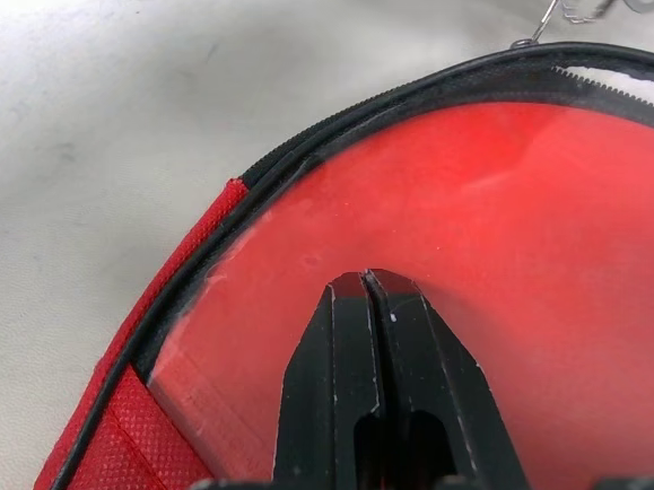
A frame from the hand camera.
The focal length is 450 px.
At what distance from the camera does the spot at pixel x=72, y=36 appear, in millimeters? No need to be exact. Answer in a sentence. The camera is separated from the spot at pixel x=72, y=36 by 162 mm.
Estimate depth: the black zip edging seen at x=406, y=89. (Unit: millimeters) No need to be exact. Answer in a sentence. The depth of the black zip edging seen at x=406, y=89 is 123 mm.
Ranking the spot at pixel x=149, y=325 and the spot at pixel x=543, y=128 by distance from the camera, which comes out farther? Answer in a sentence. Depth comparison of the spot at pixel x=149, y=325 and the spot at pixel x=543, y=128: the farther is the spot at pixel x=543, y=128.
Is the spot at pixel x=64, y=233 further back in the scene than the spot at pixel x=42, y=103? (yes/no) no
Depth to the spot at pixel x=560, y=178, please. (Unit: millimeters) No need to be exact. Answer in a sentence. From where the picture was taken, the spot at pixel x=560, y=178 is about 117 mm away.
I'd like the distance from the camera to the spot at pixel x=36, y=46. (Unit: millimeters) No need to be exact. Answer in a sentence. Judging by eye, the spot at pixel x=36, y=46 is 160 mm from the camera.
Estimate, in the real 3D scene, the distance from the spot at pixel x=543, y=128 to the black zip edging seen at x=406, y=89. (Unit: millimeters) No need to be exact. Answer in a sentence. Measured point to point, the spot at pixel x=543, y=128 and the black zip edging seen at x=406, y=89 are 39 mm apart.
